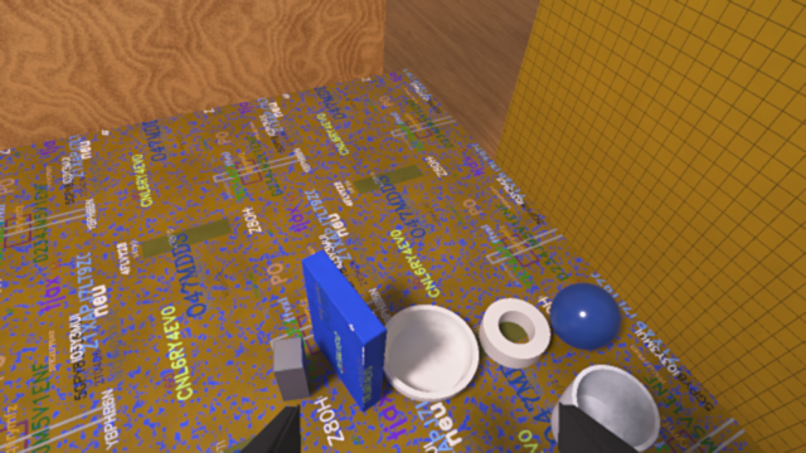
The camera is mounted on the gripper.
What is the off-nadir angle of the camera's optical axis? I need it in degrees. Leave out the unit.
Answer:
41
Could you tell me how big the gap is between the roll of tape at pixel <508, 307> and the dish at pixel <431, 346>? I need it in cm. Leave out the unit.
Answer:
1
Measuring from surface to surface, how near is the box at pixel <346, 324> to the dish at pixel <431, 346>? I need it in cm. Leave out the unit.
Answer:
1
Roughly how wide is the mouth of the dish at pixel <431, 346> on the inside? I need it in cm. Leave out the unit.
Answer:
7
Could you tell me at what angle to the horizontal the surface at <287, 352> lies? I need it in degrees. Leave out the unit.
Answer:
0
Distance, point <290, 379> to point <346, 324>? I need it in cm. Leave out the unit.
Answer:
8
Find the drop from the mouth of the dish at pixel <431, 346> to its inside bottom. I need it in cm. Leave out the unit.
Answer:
2
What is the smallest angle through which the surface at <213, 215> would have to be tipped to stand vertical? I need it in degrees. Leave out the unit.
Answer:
90
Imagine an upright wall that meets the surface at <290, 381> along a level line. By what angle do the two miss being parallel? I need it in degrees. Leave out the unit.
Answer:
0
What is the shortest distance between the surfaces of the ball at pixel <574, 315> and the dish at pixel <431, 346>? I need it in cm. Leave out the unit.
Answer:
7
